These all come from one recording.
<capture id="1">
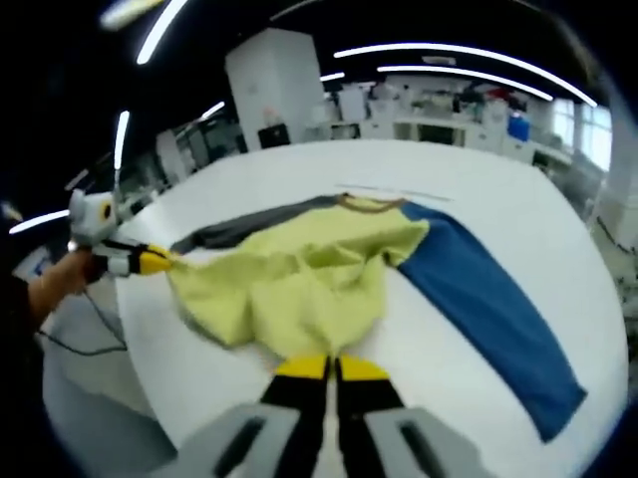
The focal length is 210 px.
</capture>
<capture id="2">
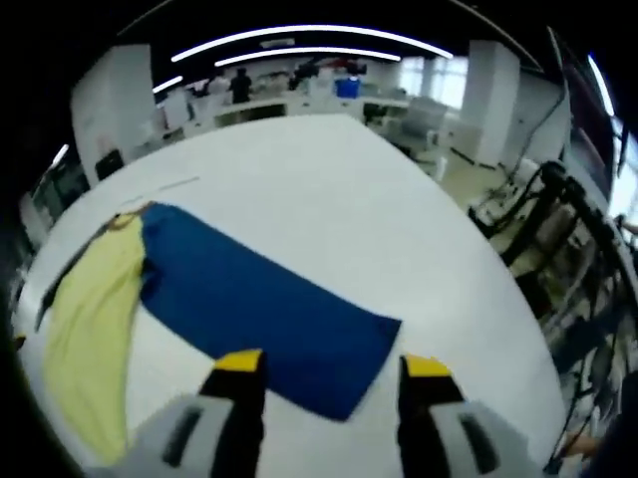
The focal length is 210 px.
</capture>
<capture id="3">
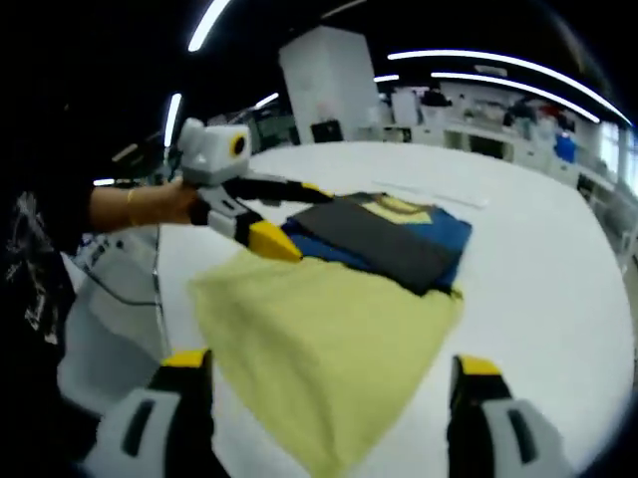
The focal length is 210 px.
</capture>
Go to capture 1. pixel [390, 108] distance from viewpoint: 1.808 m
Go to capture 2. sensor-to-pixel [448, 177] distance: 2.280 m
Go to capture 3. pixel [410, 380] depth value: 0.151 m
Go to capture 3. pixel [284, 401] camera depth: 0.158 m
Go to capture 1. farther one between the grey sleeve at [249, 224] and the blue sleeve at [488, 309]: the grey sleeve
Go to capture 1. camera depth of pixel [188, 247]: 0.411 m
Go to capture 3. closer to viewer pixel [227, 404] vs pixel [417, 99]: pixel [227, 404]
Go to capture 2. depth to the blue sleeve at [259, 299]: 0.164 m
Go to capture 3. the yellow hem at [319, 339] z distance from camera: 0.207 m
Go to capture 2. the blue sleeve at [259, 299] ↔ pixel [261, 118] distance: 3.201 m
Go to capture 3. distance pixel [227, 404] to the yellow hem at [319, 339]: 0.125 m
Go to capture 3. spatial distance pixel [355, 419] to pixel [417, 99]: 2.733 m
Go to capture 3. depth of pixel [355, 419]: 0.134 m
